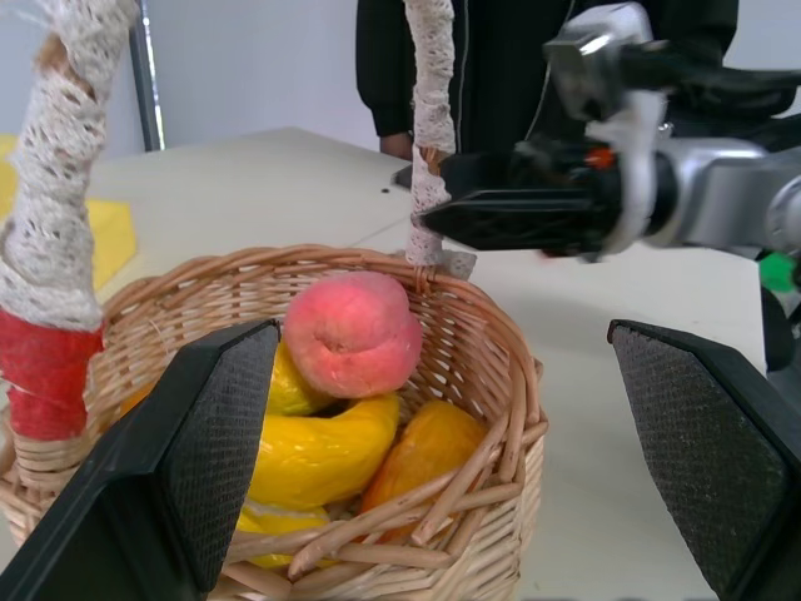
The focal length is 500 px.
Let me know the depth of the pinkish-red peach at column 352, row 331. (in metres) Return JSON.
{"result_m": 0.221}
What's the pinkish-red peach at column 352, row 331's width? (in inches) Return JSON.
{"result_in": 2.4}
